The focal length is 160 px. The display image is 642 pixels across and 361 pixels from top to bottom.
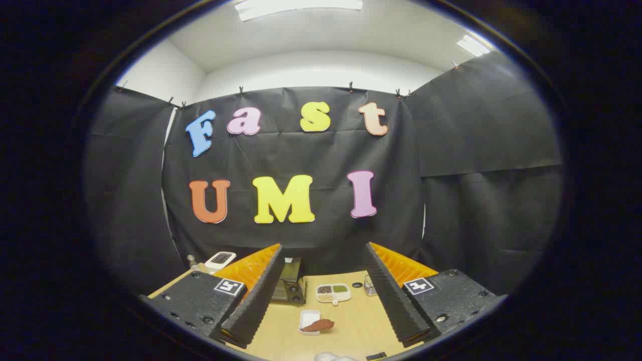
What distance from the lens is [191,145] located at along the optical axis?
0.820 metres

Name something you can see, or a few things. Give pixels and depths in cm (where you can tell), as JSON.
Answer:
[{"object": "divided dish", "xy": [333, 293], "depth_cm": 58.5}, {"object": "tray", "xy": [307, 319]}, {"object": "small jar", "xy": [369, 286]}, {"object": "toaster oven", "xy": [289, 282], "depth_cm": 47.6}, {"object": "table", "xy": [351, 326]}, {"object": "scale", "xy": [220, 259], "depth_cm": 65.5}]

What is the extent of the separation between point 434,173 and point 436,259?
0.656 metres

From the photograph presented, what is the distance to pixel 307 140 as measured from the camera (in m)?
0.930

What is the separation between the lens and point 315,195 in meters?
0.910

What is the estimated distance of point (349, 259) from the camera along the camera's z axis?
872 mm

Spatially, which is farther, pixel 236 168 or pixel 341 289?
pixel 236 168

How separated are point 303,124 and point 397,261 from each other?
38.50 inches

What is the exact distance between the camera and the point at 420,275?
0.243 feet

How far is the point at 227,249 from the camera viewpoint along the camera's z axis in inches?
31.35

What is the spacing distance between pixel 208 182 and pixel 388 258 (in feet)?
3.554

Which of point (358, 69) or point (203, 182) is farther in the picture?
point (358, 69)

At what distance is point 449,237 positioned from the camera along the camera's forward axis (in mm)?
697

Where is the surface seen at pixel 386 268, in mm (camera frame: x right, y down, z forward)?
(42, 68, 90)

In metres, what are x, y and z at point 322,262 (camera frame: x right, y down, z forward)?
(-0.020, 0.548, 0.853)

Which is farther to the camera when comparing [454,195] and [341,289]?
[454,195]

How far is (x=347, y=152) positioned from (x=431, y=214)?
2.312 ft

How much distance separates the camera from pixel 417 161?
945mm
